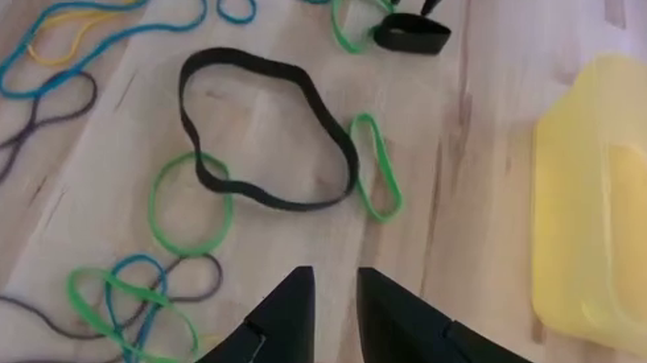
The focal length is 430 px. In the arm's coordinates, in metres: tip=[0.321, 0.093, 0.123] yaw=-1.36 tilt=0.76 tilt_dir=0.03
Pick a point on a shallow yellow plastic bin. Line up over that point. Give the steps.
Shallow yellow plastic bin: pixel (630, 181)
Going straight down, the gripper lands at: (281, 343)
Error right in the picture ≈ 0.277 m
Error up in the picture ≈ 0.131 m
Picture right, in the arm's axes = (cos(yaw), sin(yaw)) = (cos(-1.36), sin(-1.36)) = (0.209, -0.978)
Picture up, in the arm's axes = (-sin(yaw), cos(yaw)) = (0.978, 0.209)
Move = error right × picture right + error up × picture up = 0.277 × (0.209, -0.978) + 0.131 × (0.978, 0.209) = (0.186, -0.244) m
New position = tip + move = (0.321, 0.093) + (0.186, -0.244) = (0.507, -0.151) m
Length of the move = √(0.186² + (-0.244)²) = 0.307 m
Lined up before the move (within 0.02 m)? 0.307 ≥ 0.02, so no
